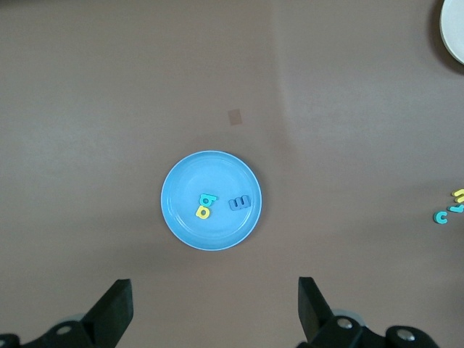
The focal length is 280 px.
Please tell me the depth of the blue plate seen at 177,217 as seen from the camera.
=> Estimated at 56.7 centimeters.
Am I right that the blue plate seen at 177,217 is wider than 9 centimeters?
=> yep
